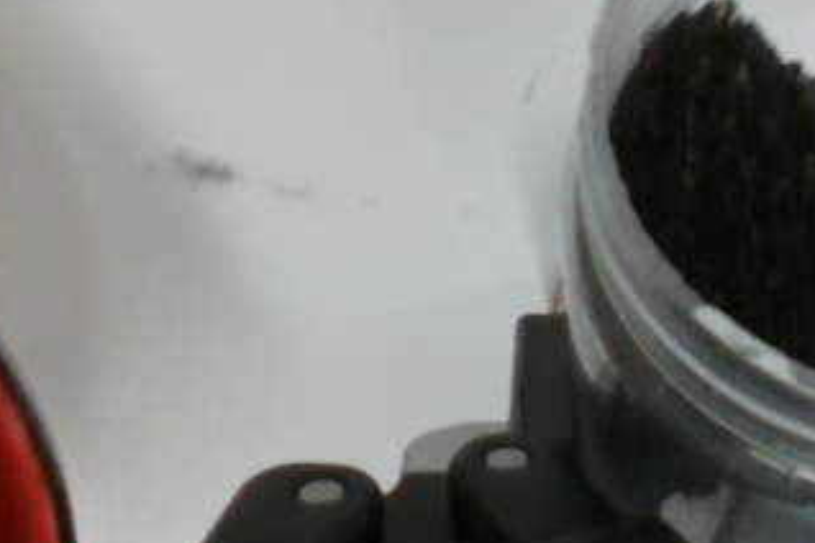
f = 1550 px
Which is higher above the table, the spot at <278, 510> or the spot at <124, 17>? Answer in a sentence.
The spot at <278, 510> is higher.

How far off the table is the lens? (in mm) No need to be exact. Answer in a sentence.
The camera is at 334 millimetres.

